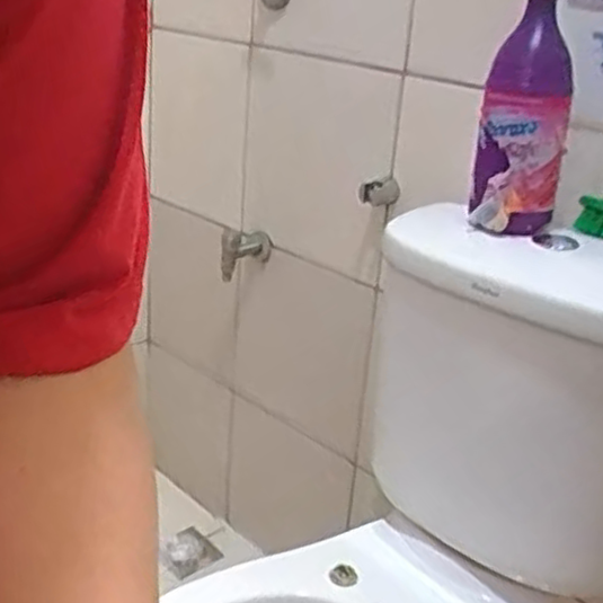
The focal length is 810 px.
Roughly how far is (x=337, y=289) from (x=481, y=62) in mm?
395

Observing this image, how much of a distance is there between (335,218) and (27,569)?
86.5 cm

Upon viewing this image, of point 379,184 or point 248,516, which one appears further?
point 248,516

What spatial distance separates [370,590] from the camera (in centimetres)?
84.9

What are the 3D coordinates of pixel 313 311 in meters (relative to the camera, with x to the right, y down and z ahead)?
(0.018, 0.015, 1.180)

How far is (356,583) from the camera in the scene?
86.0cm

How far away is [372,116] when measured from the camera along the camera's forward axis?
1033 mm

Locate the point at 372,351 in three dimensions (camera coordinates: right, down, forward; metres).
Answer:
(0.097, 0.068, 1.108)

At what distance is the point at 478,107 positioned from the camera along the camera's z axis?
0.812m

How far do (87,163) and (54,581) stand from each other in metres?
0.140

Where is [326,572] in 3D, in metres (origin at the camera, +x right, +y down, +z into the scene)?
(0.027, 0.293, 0.875)

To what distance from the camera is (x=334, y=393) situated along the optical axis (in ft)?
3.930

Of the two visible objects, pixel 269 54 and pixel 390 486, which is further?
pixel 269 54

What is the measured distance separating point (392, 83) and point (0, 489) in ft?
2.693

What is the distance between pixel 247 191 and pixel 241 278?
0.458 feet

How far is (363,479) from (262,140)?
1.698 ft

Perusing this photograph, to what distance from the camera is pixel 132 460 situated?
30.3cm

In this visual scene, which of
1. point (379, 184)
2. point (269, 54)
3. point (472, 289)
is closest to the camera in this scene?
point (472, 289)

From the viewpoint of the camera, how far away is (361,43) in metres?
1.030

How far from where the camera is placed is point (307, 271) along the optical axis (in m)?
1.171

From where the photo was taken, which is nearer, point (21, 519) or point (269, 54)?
point (21, 519)

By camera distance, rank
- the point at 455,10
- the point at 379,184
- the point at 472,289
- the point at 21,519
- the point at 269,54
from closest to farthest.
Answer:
the point at 21,519 → the point at 472,289 → the point at 455,10 → the point at 379,184 → the point at 269,54

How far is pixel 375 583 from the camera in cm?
85.1
